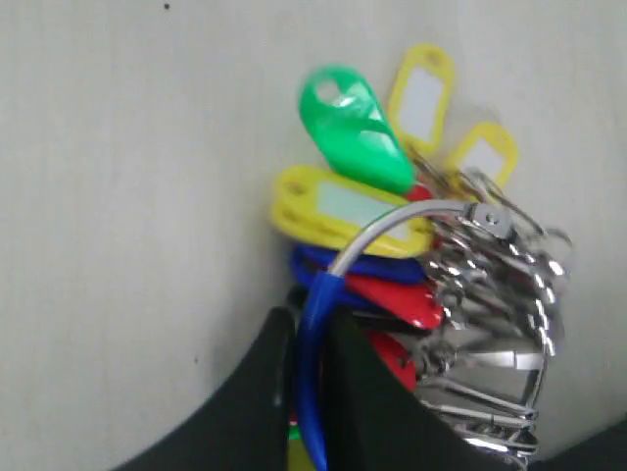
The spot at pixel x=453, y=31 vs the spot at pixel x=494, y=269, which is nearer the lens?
The spot at pixel x=494, y=269
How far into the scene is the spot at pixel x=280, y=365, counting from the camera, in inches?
3.4 inches
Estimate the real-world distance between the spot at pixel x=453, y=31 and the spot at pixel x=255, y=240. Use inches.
4.7 inches
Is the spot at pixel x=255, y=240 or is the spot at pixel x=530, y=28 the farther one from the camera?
The spot at pixel x=530, y=28
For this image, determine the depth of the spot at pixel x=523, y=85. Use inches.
8.2 inches
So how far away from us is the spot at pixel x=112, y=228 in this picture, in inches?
4.9 inches
